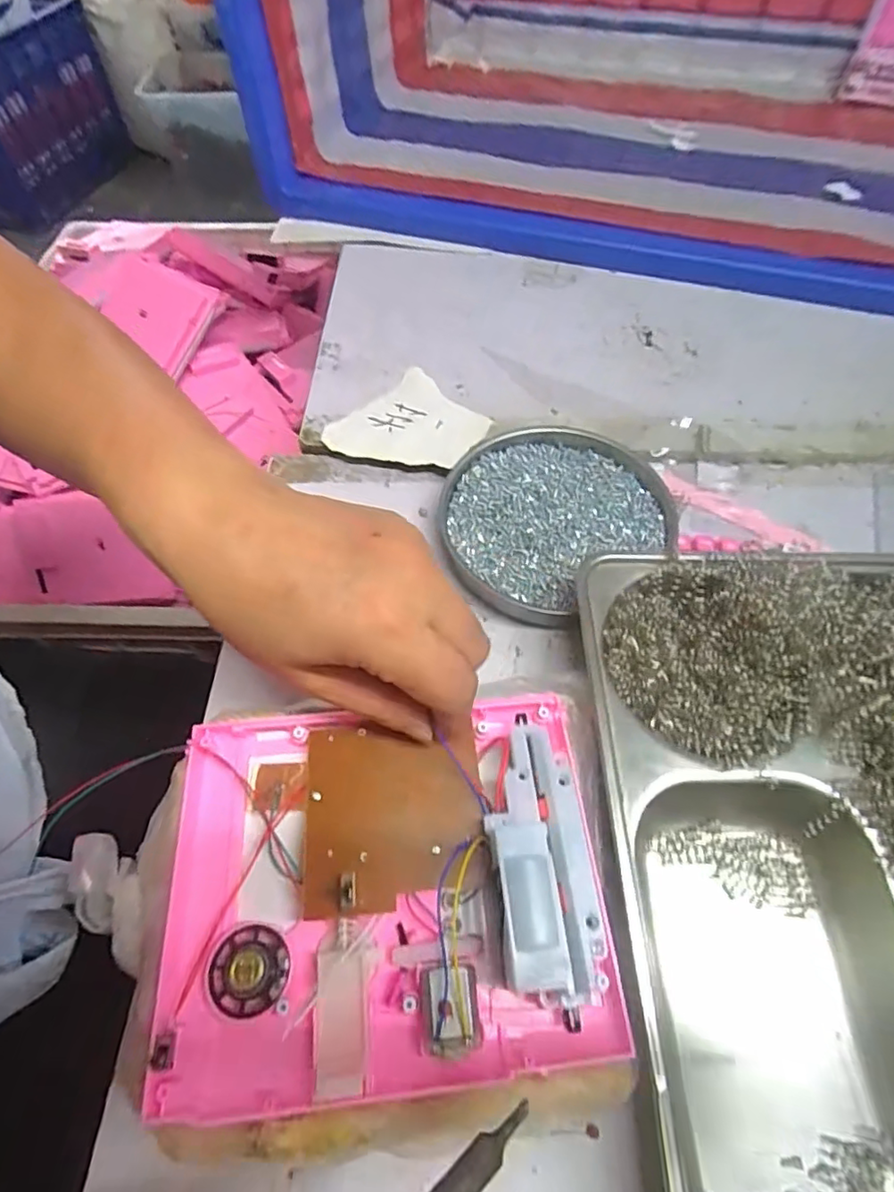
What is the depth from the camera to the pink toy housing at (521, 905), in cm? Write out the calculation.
Edges: (149, 1017), (628, 1014)
Actual span across the view ≈ 18.4 cm
Span in pixels = sqrt((628 - 149)^2 + (1017 - 1014)^2) = 479 px
Focal length ≈ 570 px
Depth = focal length * actual span / span in pixels = 570 * 18.4 / 479 = 21.9 cm
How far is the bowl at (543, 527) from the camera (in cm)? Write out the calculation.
Edges: (436, 526), (678, 526)
Actual span across the view ≈ 14.9 cm
Span in pixels = 678 - 436 = 242 px
Depth = focal length * actual span / span in pixels = 570 * 14.9 / 242 = 35.1 cm
